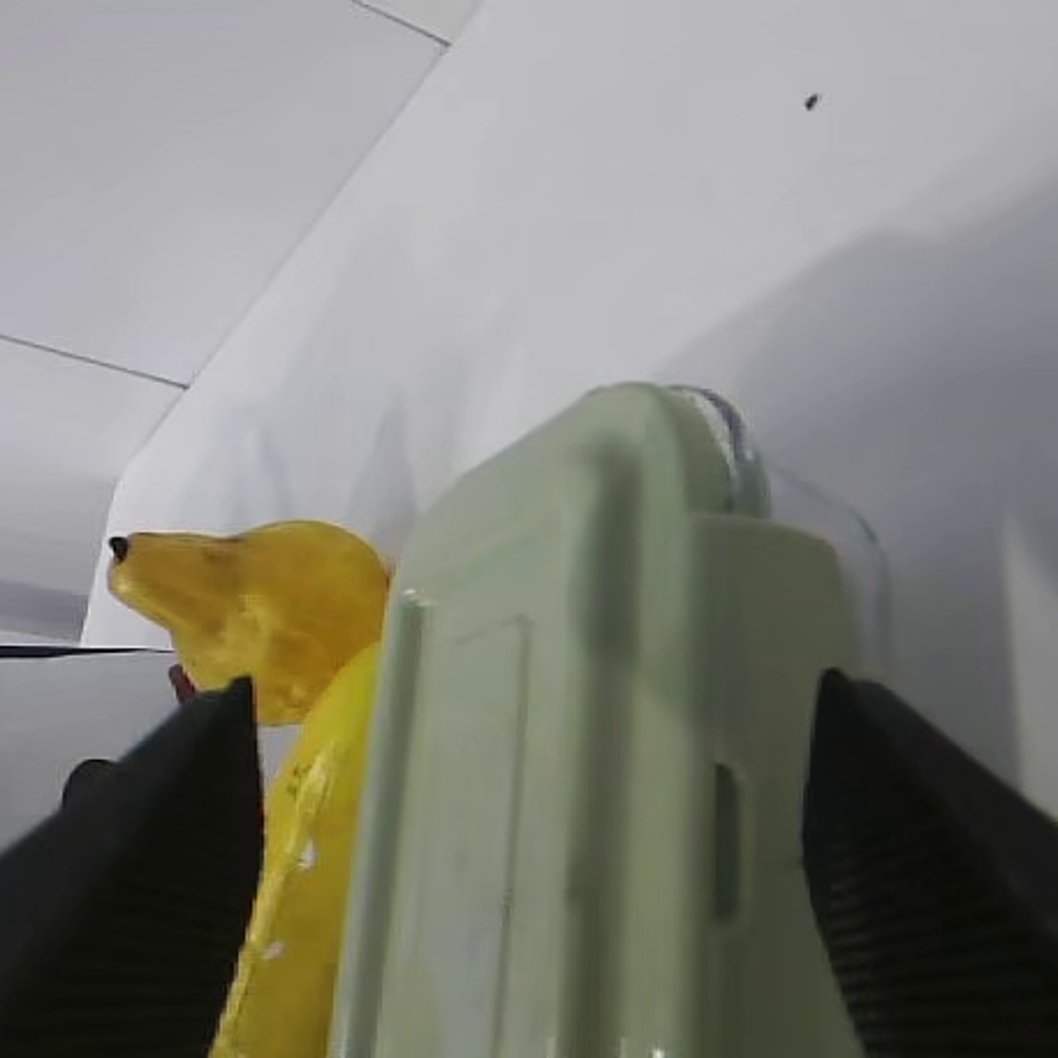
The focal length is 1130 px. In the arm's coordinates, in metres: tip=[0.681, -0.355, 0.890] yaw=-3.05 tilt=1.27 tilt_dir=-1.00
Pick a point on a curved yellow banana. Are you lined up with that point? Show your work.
Curved yellow banana: pixel (269, 1047)
Spot straight below the gripper: (729, 800)
Error right in the image ≈ -0.234 m
Error up in the image ≈ 0.007 m, after correcting for the viewing angle (in raw pixels, the point is below the landing spot)
Image right, in the arm's axes = (cos(yaw), sin(yaw)) = (cos(-3.05), sin(-3.05)) = (-0.996, -0.091)
Image up, in the arm's axes = (-sin(yaw), cos(yaw)) = (0.091, -0.996)
Move = error right × image right + error up × image up = -0.234 × (-0.996, -0.091) + 0.007 × (0.091, -0.996) = (0.234, 0.014) m
New position = tip + move = (0.681, -0.355) + (0.234, 0.014) = (0.915, -0.341) m
Distance to move = √(0.234² + 0.014²) = 0.234 m
Lined up (within 0.02 m)? 0.234 ≥ 0.02, so no
